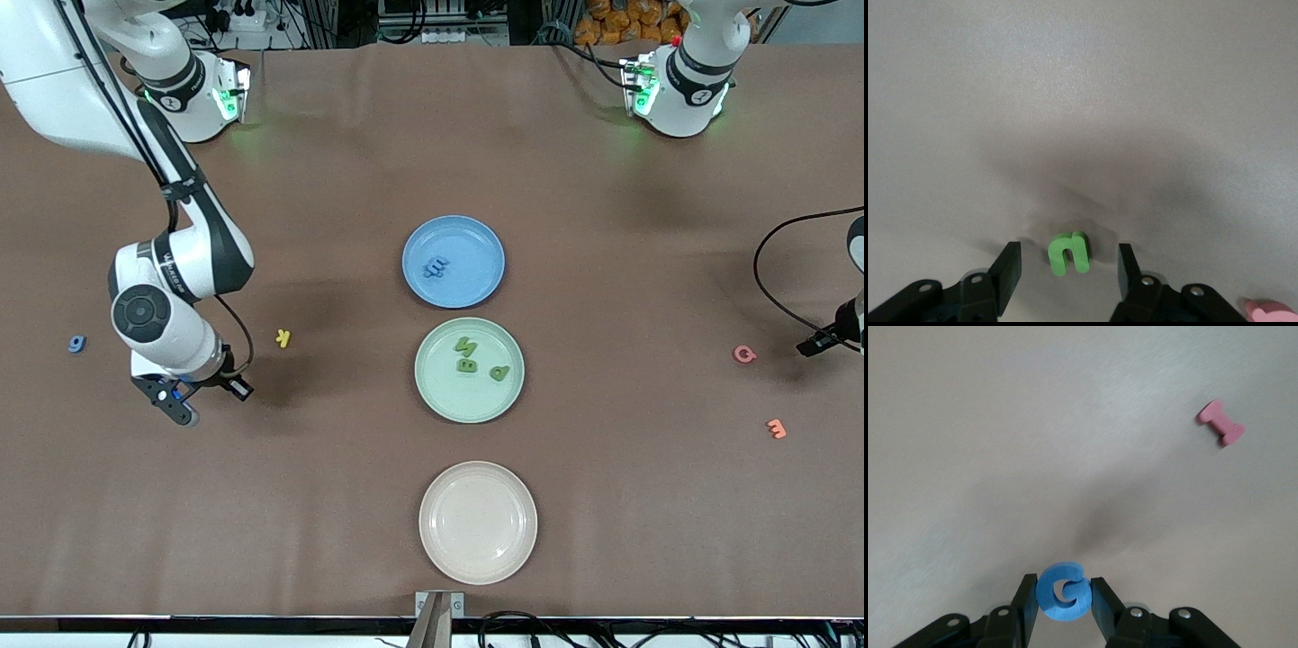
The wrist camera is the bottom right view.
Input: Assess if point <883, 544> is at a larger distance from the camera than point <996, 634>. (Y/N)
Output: Y
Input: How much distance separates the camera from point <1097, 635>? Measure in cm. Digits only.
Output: 20.4
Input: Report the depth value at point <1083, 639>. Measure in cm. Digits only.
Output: 20.4
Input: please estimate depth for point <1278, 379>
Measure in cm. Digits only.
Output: 19.1
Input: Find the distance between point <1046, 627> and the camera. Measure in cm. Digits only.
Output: 20.2
